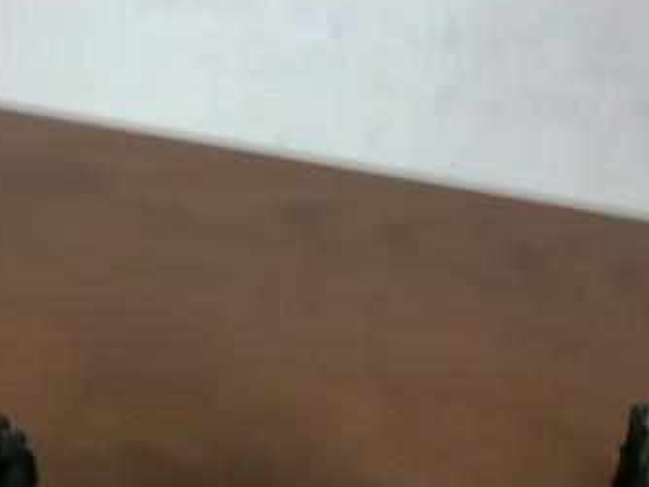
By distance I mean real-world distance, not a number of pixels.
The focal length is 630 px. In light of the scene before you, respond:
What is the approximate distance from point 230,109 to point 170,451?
1.147ft

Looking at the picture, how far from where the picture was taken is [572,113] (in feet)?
1.90

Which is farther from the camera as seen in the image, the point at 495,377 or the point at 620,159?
the point at 620,159

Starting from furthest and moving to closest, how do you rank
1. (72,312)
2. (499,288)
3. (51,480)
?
(499,288)
(72,312)
(51,480)

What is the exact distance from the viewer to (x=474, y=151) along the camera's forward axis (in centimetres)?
60.9

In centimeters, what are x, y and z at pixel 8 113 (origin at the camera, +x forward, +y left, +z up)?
(61.1, 30.8, 12.7)

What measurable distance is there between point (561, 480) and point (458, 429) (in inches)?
2.55

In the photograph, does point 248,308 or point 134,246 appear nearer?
point 248,308

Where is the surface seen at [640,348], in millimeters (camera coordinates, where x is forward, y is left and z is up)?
(474, -240, -80)

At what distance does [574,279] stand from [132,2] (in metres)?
0.45

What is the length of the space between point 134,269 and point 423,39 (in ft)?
1.03

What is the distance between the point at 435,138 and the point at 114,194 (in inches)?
11.78

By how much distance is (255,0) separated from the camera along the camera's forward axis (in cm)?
53.9

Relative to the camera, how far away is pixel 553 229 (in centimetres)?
58.9

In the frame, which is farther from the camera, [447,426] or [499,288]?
[499,288]

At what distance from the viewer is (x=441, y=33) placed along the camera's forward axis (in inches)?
21.42

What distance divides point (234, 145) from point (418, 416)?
0.34 m

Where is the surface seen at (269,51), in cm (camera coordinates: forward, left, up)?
(56.3, 4.9, 17.3)

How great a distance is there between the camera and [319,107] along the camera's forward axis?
592 mm

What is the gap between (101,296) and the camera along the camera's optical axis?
17.04 inches

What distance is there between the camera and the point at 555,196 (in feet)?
2.08

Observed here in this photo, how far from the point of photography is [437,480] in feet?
1.17

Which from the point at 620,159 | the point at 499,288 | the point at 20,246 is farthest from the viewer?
the point at 620,159
